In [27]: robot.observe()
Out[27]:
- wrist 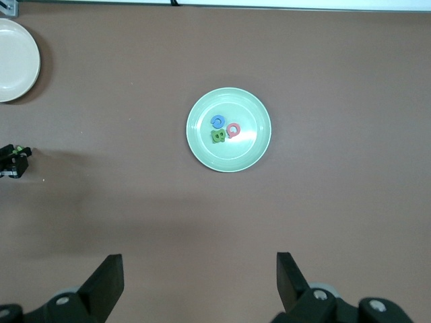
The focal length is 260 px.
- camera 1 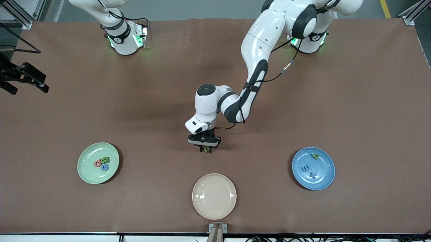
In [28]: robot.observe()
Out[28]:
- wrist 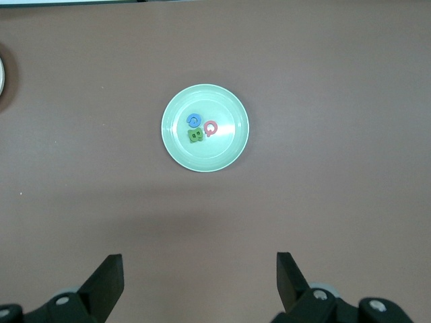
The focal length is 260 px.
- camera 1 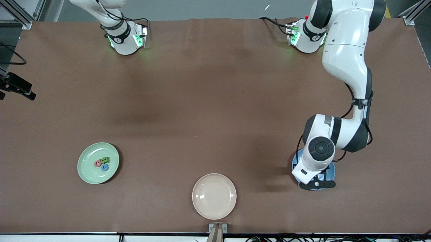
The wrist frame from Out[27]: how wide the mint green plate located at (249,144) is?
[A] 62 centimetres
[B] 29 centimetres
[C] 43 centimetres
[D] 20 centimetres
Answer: [D] 20 centimetres
